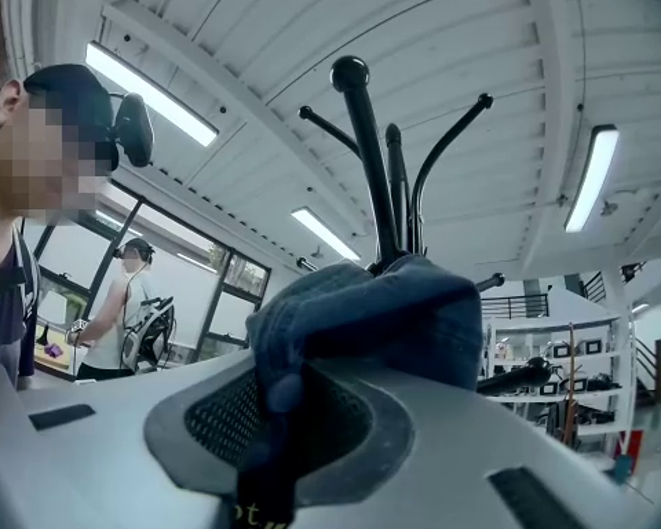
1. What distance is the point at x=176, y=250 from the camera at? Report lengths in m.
2.546 m
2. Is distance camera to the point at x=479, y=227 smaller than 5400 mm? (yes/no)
Yes
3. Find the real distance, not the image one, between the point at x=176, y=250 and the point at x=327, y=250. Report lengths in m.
2.393 m
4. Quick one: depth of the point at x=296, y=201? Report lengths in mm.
2369 mm
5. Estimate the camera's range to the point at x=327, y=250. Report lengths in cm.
347.8 cm
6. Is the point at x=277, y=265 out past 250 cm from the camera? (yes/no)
Yes
